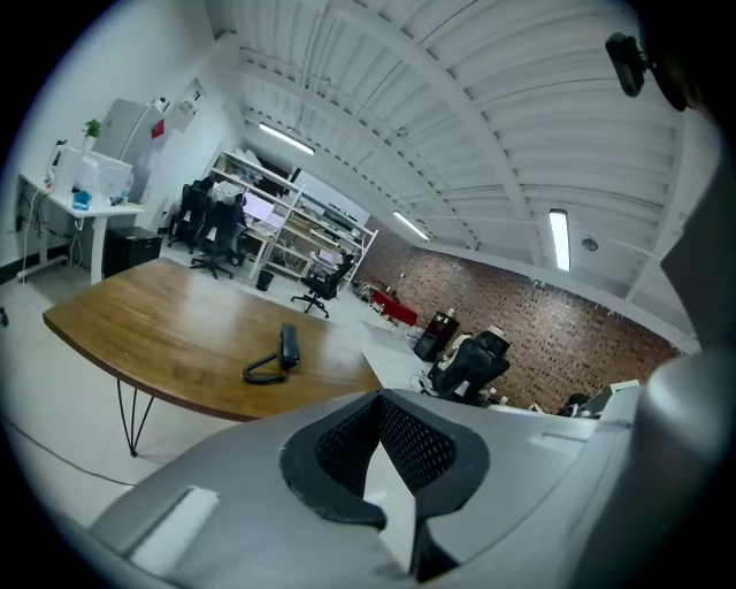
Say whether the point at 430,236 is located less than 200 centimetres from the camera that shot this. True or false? false
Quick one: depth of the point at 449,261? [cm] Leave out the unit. 367.6
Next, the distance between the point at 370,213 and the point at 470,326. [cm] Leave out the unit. 333.9
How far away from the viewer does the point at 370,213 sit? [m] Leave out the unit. 3.989
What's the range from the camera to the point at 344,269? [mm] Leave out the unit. 2353
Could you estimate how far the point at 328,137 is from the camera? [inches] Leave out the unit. 88.7
